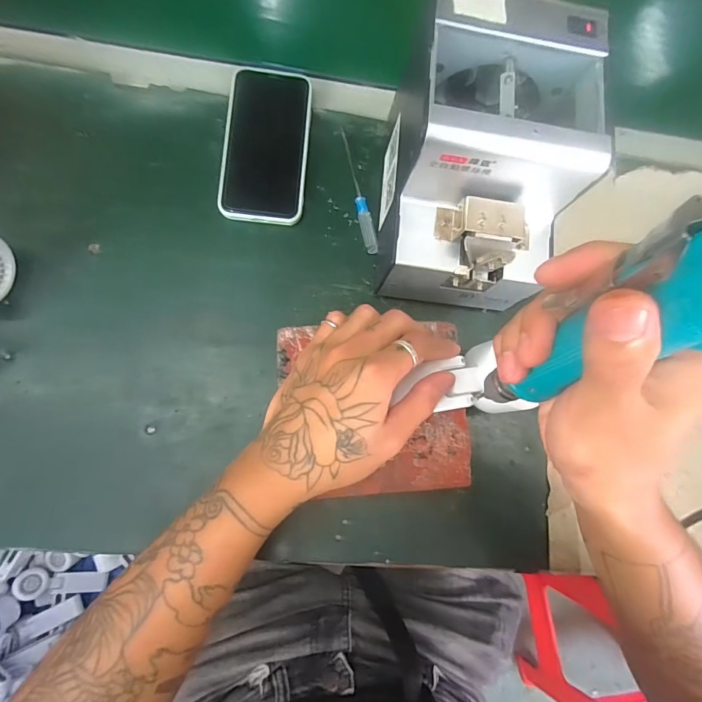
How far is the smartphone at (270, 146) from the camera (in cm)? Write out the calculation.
Edge pixels: (272, 70), (255, 222)
True size across the view ≈ 13.9 cm
Size in the image = √((272 - 255)² + (222 - 70)²) = 153 px
Focal length ≈ 420 px
Depth = focal length × true size / size in the image = 420 × 13.9 / 153 = 38.2 cm
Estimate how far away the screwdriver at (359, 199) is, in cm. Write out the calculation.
Edge pixels: (342, 129), (373, 255)
True size across the view ≈ 12.1 cm
Size in the image = √((373 - 342)² + (255 - 129)²) = 130 px
Depth = focal length × true size / size in the image = 420 × 12.1 / 130 = 39.1 cm
